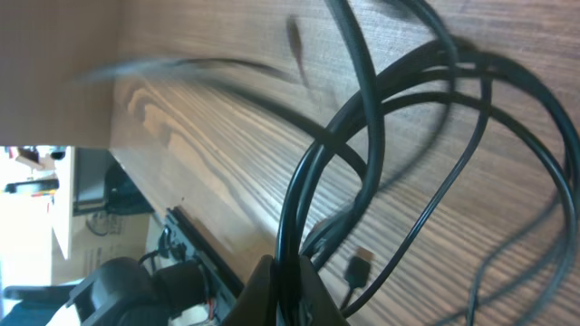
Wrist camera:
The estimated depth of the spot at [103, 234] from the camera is 2373 millimetres.
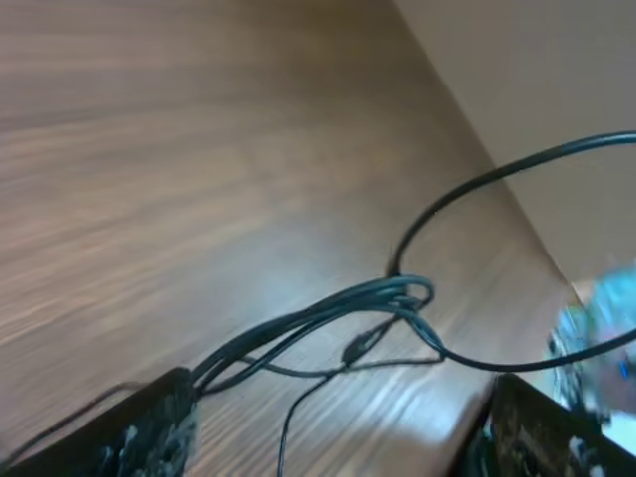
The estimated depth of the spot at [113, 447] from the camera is 70 millimetres.
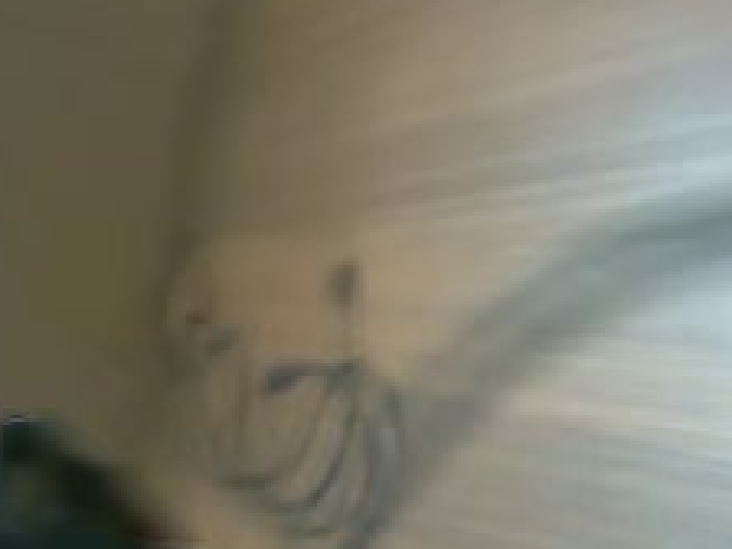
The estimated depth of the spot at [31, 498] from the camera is 180 millimetres.
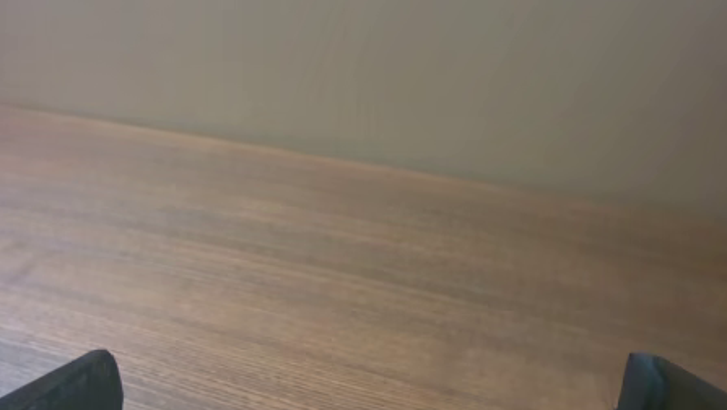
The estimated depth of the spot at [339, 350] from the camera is 365 millimetres.
